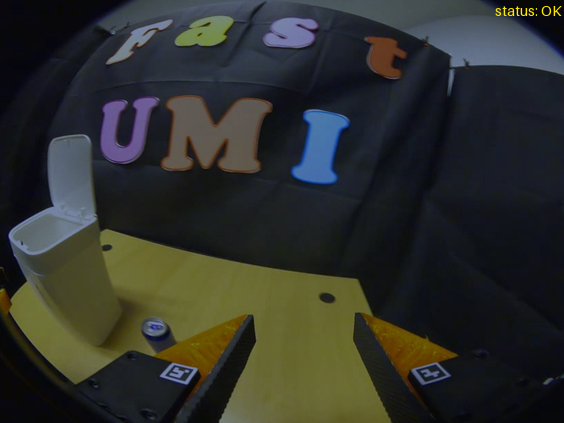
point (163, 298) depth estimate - 52.1 cm.
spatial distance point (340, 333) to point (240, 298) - 30.0 cm.
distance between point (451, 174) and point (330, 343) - 83.7 cm.
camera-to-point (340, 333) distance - 49.0 cm.
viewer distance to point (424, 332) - 65.5 cm.
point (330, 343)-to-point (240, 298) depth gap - 14.1 cm.
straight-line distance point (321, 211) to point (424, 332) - 71.4 cm.
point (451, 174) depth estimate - 71.9 cm.
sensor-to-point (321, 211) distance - 80.8 cm.
